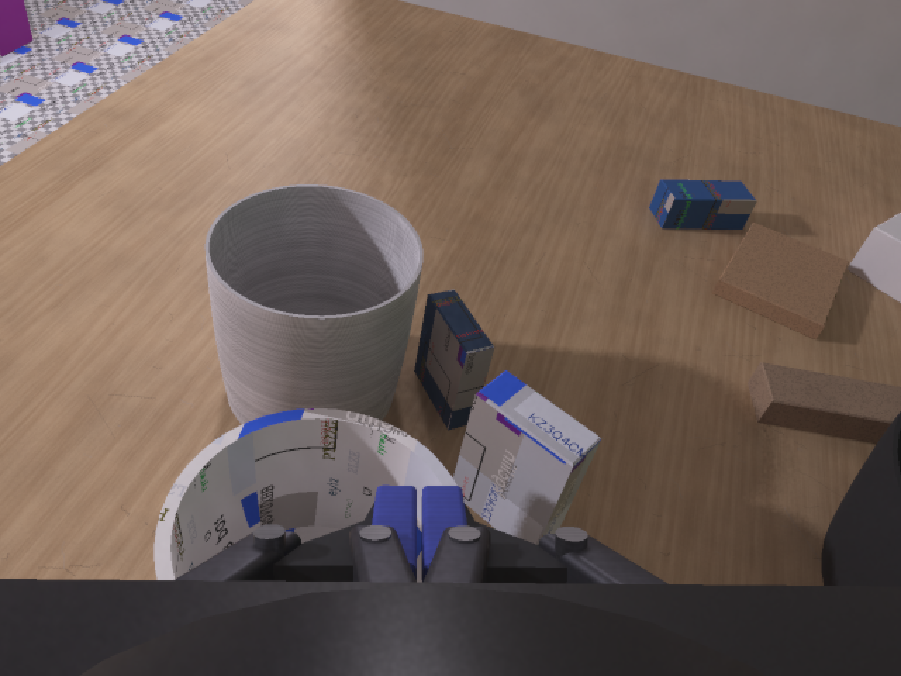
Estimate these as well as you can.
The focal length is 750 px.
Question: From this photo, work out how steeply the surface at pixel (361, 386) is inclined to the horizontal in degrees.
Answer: 88

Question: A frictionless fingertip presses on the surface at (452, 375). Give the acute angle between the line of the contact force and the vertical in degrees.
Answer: 90

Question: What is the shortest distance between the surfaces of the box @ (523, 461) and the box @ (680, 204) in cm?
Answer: 24

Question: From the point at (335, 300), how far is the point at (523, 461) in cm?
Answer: 14

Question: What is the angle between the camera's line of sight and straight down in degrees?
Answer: 47

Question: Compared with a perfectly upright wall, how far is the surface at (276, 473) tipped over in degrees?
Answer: 3

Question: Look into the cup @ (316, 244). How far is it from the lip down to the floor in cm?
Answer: 8

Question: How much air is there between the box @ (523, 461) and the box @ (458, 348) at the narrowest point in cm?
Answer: 2

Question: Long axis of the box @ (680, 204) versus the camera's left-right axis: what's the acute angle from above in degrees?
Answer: 10

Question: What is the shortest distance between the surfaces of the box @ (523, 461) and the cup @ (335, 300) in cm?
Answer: 4

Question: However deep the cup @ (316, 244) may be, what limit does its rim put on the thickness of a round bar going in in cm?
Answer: 8

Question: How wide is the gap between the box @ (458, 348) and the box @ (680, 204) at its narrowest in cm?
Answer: 21

